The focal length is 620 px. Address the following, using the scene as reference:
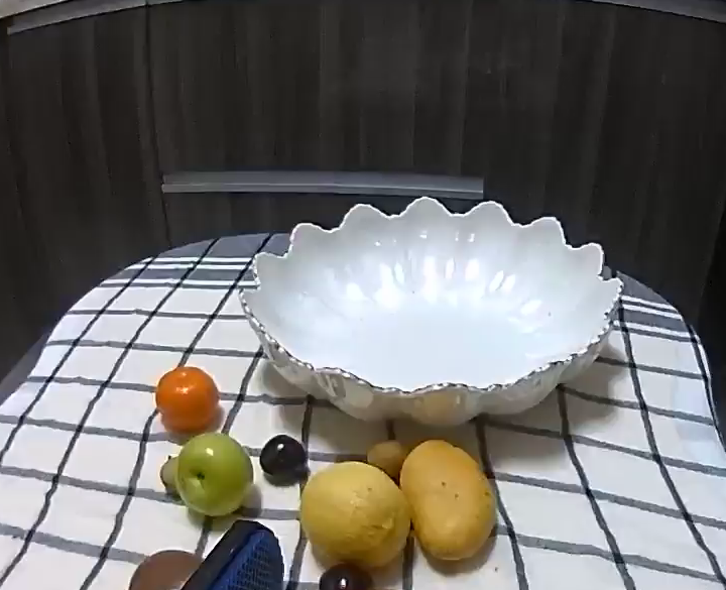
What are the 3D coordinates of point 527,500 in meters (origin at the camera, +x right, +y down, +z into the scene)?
(0.096, 0.124, 0.350)

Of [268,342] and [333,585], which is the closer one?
[333,585]

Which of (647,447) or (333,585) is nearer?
(333,585)

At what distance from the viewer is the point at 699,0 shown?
778mm

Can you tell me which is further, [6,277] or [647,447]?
[6,277]

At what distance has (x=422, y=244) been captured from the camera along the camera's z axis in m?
0.58

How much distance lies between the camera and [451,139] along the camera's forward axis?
98.3 cm

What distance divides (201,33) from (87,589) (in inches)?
35.45

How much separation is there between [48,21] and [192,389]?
3.147 ft

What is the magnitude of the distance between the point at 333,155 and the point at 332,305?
0.55 meters

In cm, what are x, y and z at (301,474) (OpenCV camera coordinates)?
(-4.2, 11.3, 38.7)

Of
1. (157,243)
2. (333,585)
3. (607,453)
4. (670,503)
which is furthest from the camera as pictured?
(157,243)

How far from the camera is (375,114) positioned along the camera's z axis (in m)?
0.99

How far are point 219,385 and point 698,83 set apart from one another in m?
0.84

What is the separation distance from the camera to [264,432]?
1.403 ft

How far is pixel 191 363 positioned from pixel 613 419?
0.34 meters

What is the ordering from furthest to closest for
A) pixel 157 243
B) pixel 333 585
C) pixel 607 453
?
pixel 157 243
pixel 607 453
pixel 333 585

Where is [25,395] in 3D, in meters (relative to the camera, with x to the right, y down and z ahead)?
(-0.295, 0.076, 0.471)

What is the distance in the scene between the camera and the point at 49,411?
45.2cm

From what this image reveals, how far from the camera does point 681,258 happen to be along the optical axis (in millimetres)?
988

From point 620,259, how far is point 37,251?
1205 millimetres

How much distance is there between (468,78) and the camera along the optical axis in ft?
3.05

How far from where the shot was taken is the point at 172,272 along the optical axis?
25.54 inches
